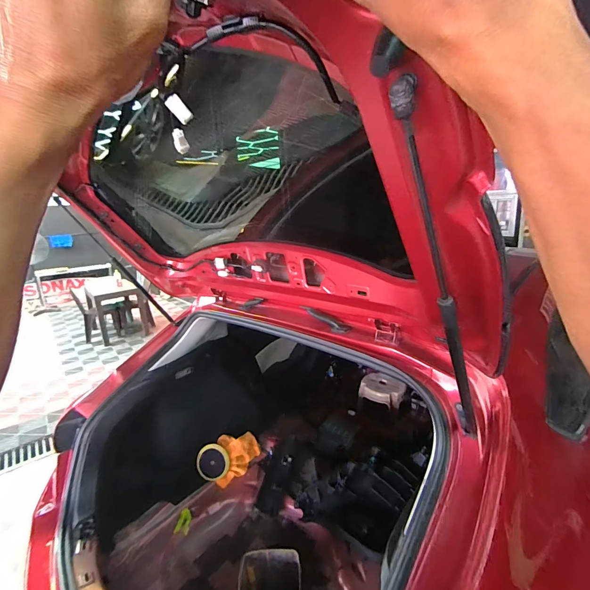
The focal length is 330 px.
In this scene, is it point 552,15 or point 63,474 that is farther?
point 63,474

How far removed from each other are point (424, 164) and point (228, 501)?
155.4 cm

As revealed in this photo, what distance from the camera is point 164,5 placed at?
0.169 m

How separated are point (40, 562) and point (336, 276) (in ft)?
4.442

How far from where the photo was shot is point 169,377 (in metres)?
1.392

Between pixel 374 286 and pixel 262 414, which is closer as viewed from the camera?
pixel 374 286

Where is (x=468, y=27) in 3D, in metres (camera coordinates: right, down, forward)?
(0.088, -0.135, 0.165)

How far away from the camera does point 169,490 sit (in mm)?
1471

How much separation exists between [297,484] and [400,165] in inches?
56.34

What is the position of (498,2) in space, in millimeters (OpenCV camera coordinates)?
(100, -144, 160)

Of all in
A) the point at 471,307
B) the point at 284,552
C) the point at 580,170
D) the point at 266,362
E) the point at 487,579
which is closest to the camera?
the point at 580,170

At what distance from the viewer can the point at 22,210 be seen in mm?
179

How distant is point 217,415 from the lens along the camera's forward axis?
1.581 m

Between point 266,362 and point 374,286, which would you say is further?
point 266,362

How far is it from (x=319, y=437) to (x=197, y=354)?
3.022ft

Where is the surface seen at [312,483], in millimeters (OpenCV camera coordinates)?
(71, 763, 1319)

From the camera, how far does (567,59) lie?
153 mm

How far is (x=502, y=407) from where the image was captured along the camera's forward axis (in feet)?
2.160

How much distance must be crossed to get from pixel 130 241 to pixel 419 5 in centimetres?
123.2

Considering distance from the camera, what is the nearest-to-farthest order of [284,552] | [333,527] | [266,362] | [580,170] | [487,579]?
[580,170] < [487,579] < [284,552] < [333,527] < [266,362]

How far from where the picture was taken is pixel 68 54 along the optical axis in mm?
158

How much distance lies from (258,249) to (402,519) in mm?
729

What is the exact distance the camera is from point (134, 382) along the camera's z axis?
128.6cm
